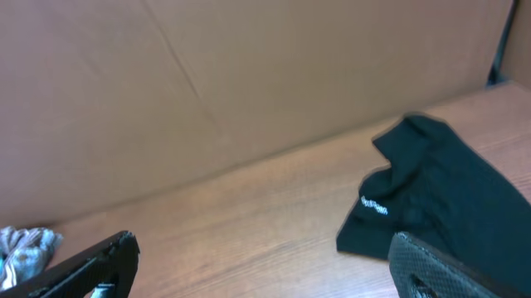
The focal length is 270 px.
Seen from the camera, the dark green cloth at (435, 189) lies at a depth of 47.6 cm.
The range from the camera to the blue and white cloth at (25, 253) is 64.6 cm.
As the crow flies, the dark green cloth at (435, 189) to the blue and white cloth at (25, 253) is 91.8 cm.
